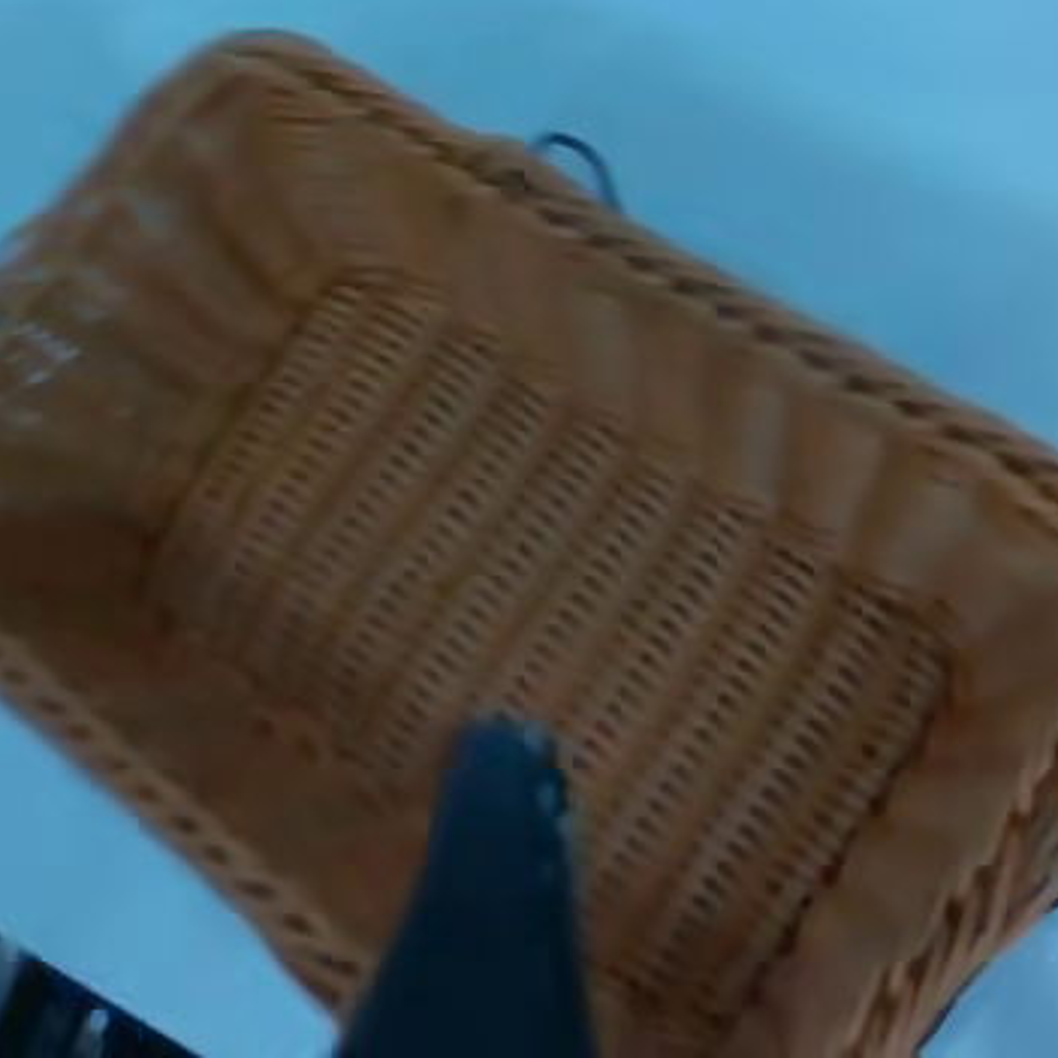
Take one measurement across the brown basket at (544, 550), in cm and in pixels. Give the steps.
True span ≈ 20.2 cm
Edges: (295, 977), (703, 262)
Span in the image = √((703 - 295)² + (977 - 262)²) = 823 px
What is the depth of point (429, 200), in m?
0.522
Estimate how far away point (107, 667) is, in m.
0.522
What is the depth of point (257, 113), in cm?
53.6
